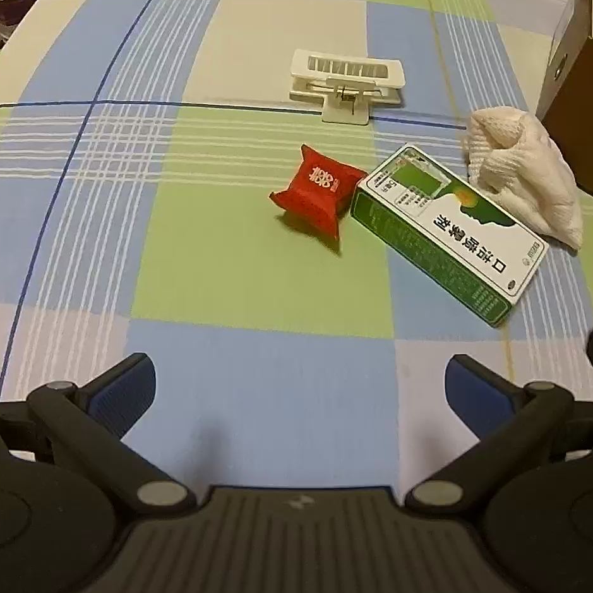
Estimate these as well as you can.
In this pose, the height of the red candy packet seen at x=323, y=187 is 2 centimetres.
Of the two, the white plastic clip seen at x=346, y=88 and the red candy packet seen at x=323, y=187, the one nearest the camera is the red candy packet.
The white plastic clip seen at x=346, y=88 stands 3 centimetres high.
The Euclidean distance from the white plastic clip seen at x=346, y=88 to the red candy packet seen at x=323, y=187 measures 9 centimetres.
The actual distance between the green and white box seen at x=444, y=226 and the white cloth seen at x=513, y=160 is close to 7 centimetres.
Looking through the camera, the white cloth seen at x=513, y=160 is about 27 centimetres away.
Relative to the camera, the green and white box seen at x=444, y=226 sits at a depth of 26 centimetres.
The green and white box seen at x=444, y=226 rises 3 centimetres from the work surface.
